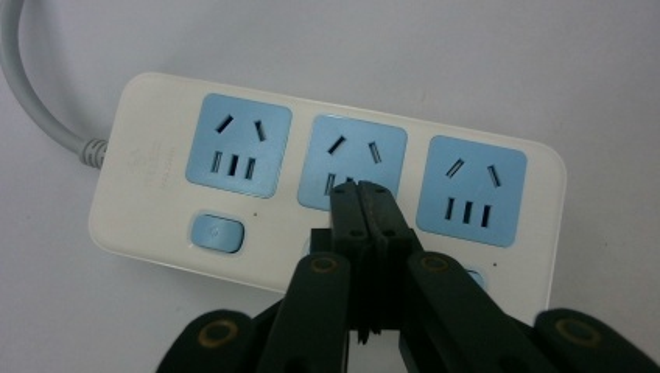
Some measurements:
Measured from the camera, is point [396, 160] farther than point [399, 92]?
No.
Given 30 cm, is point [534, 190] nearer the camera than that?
Yes.
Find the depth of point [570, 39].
15.1 cm.
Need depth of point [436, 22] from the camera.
15.5 cm.
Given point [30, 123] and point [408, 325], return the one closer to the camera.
Point [408, 325].
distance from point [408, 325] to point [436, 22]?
13.8 cm.
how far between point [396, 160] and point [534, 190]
4.8 cm.
